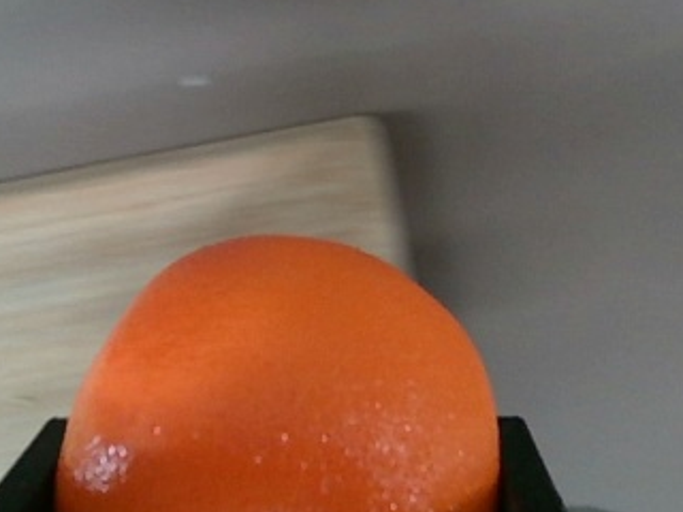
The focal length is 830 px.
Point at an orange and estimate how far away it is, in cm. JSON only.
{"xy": [280, 446], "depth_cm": 11.8}
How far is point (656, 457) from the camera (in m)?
0.295
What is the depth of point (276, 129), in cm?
24.7
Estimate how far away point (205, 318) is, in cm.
12.8
